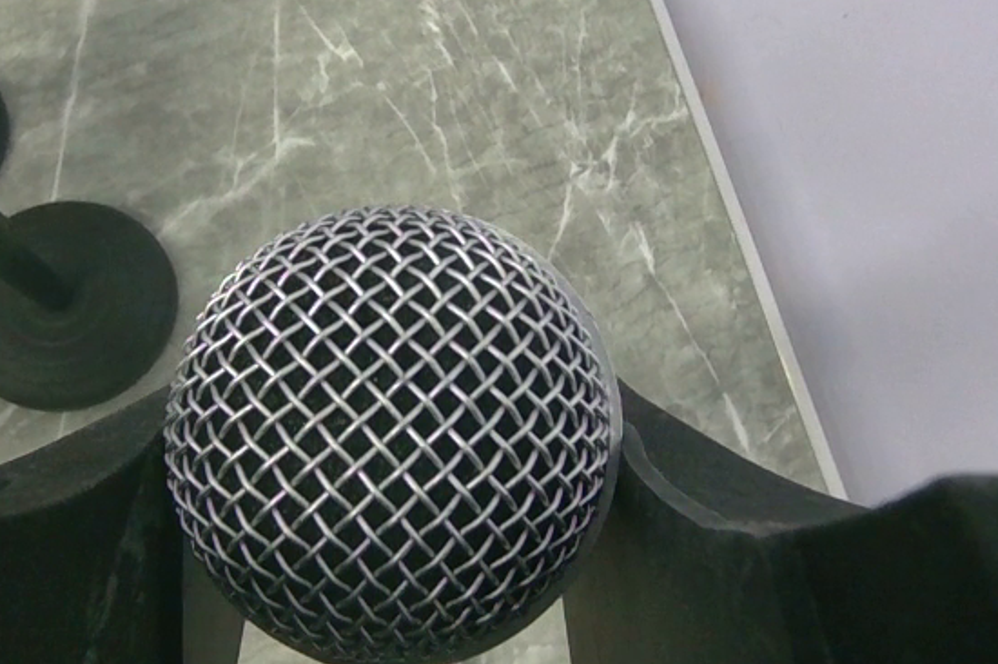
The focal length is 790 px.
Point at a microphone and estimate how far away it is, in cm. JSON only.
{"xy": [396, 425], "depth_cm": 7.8}
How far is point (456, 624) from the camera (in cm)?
8.0
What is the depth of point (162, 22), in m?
0.468
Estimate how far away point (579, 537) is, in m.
0.086
